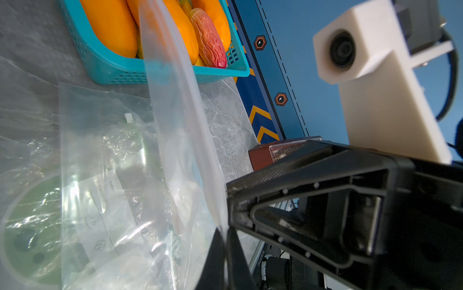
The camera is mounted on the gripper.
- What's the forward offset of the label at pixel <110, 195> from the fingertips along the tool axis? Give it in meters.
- 0.096 m
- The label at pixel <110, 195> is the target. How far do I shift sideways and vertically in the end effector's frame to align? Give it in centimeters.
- left: 15.0 cm / down: 6.5 cm
